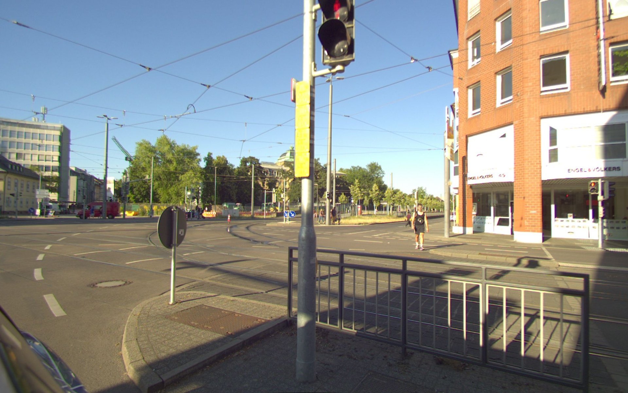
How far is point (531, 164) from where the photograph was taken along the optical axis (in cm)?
1756

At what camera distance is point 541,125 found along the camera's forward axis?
17.6 meters

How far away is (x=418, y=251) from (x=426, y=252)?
567 millimetres

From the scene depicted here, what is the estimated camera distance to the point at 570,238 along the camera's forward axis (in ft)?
62.7

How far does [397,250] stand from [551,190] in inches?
674

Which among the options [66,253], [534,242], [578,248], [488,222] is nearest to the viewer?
[66,253]

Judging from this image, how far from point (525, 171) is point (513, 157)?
1386 millimetres

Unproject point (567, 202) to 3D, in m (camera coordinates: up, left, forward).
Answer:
(-0.61, -23.89, 30.15)

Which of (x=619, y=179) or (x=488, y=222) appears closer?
(x=619, y=179)

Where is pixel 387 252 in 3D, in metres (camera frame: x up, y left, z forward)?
(-1.97, -2.79, 11.57)

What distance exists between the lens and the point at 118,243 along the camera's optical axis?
13.7 metres

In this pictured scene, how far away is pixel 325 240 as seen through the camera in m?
16.3

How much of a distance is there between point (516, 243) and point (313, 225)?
18475 millimetres

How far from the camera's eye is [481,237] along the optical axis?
65.3 feet

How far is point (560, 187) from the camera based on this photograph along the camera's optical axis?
19866 mm

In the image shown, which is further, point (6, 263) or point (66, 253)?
point (66, 253)

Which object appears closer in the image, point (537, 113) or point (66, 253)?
point (66, 253)

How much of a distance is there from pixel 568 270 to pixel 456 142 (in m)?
37.0

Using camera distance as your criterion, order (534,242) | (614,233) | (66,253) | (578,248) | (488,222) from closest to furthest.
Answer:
(66,253), (578,248), (534,242), (614,233), (488,222)

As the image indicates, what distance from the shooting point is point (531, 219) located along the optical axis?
57.2ft

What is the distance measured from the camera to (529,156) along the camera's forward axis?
17.6 metres

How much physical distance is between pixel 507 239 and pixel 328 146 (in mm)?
17409

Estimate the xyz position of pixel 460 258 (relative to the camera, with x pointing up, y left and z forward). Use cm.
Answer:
(-188, -463, 997)
